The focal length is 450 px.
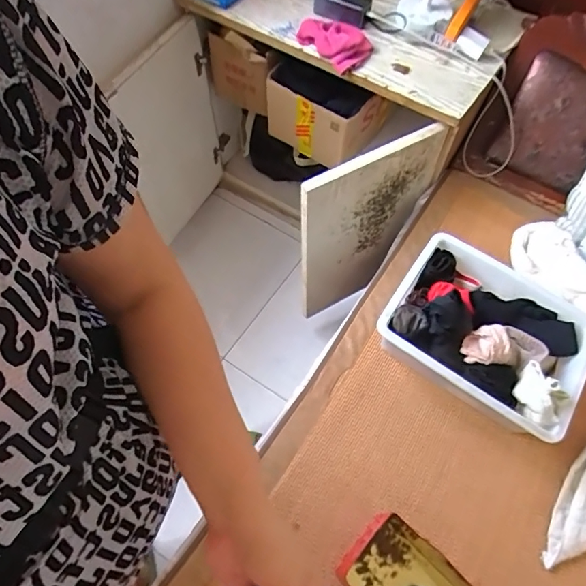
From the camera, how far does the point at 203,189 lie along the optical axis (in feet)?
4.785

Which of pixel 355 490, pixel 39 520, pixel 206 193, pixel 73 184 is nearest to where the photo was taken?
pixel 73 184

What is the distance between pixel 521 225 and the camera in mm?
1055

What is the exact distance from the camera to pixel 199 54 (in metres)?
1.216

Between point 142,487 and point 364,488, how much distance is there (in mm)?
532

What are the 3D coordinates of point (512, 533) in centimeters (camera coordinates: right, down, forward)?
(37.9, 41.5, 78.1)

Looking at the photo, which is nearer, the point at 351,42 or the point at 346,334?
the point at 346,334

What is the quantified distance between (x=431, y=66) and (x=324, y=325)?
73.6cm

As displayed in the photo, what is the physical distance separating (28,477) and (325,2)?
1184 mm

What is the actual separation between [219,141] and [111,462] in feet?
4.388

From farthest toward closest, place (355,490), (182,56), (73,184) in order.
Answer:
(182,56) > (355,490) > (73,184)

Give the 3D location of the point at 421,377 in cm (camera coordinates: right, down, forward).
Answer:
(25.2, 16.7, 88.8)

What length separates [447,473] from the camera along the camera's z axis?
2.716 feet

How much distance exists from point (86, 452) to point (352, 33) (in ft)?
3.329

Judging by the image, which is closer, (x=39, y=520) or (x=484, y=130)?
(x=39, y=520)

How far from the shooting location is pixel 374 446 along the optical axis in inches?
32.92

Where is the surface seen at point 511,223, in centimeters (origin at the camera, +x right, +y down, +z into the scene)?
(51.6, -16.5, 106.8)

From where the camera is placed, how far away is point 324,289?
4.300 feet

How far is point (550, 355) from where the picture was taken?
2.809ft

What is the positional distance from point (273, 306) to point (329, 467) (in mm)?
668

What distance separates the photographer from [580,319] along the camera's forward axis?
0.870 metres

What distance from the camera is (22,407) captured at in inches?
8.36

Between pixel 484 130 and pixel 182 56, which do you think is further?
pixel 182 56
